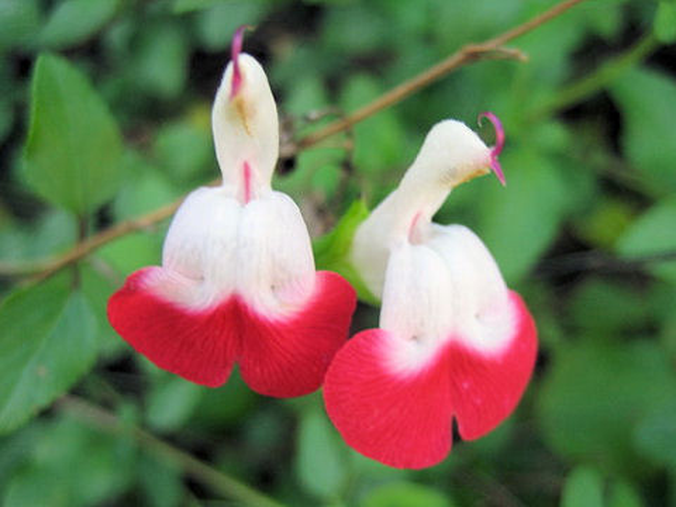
The maximum extent of the red petal at pixel (426, 395) is roughly 1.5 cm.
In reality, the green leaf at pixel (71, 140) is 0.8 cm wide.
Depth-wise, of the green leaf at pixel (71, 140) and the red petal at pixel (426, 395), the nearer is the red petal.
